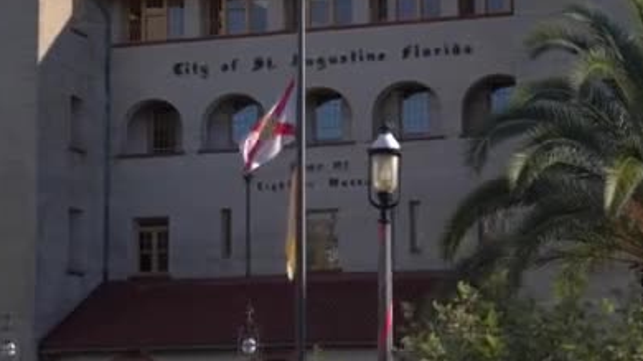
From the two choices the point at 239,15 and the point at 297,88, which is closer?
the point at 297,88

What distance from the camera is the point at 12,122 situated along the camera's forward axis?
4970cm

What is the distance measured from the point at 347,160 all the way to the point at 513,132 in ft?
50.0

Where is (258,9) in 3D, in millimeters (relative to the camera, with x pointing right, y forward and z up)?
(-1724, 51651, 4657)

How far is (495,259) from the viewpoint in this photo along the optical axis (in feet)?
117

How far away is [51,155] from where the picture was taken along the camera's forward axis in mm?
49914

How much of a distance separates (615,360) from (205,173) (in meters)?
34.2

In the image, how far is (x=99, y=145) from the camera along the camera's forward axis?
172 feet

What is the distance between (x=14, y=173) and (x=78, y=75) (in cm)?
366

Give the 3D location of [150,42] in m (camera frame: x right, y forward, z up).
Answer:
(-4.71, 52.44, 3.82)

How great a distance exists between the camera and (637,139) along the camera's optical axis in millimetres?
33814

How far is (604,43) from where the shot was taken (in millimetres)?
34601

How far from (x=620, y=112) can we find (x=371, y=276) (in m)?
16.0

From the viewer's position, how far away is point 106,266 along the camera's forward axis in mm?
52557

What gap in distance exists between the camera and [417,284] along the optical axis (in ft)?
159

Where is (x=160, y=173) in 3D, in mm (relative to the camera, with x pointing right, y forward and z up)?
(-4416, 52264, 181)

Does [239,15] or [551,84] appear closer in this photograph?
[551,84]

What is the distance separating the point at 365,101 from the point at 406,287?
518cm

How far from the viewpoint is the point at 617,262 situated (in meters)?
40.2

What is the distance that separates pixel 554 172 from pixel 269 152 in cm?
577

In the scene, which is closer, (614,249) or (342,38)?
(614,249)
